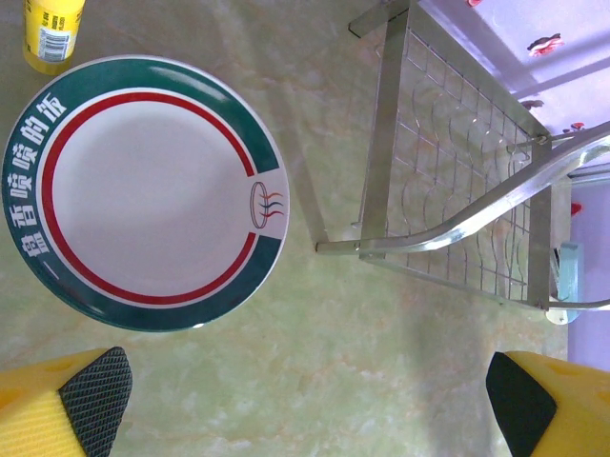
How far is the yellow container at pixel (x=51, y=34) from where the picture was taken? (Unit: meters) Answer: about 0.207 meters
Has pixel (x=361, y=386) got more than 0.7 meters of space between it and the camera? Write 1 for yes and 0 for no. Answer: 0
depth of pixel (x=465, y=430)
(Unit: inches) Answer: about 20.0 inches
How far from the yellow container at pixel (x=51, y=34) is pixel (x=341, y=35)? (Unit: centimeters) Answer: about 30.4 centimeters
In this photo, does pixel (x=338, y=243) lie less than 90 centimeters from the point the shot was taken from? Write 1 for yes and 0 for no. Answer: 1
